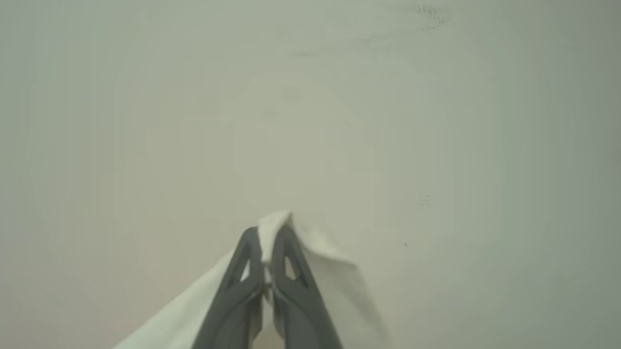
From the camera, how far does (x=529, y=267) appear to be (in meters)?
0.291

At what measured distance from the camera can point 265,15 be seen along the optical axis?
0.320 m

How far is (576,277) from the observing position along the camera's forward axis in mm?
278

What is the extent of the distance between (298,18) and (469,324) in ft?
1.001

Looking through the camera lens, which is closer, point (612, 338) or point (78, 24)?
point (612, 338)

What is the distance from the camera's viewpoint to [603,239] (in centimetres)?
28.0

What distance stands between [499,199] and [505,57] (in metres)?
0.116

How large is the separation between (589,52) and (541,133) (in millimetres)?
72

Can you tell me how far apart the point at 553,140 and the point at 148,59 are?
37.3cm

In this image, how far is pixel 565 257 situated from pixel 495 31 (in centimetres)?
19.2

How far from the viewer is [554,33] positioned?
0.994 ft

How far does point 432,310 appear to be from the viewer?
31.1 cm

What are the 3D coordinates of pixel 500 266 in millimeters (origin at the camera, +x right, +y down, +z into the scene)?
(165, 80, 300)

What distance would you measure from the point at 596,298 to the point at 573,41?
20.5cm

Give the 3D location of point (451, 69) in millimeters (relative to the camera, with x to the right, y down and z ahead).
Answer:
(116, -85, 309)

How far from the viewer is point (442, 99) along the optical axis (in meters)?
0.311

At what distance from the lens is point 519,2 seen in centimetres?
30.5

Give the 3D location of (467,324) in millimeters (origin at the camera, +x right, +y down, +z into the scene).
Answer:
(138, 132, 296)

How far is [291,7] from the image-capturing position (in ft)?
1.047
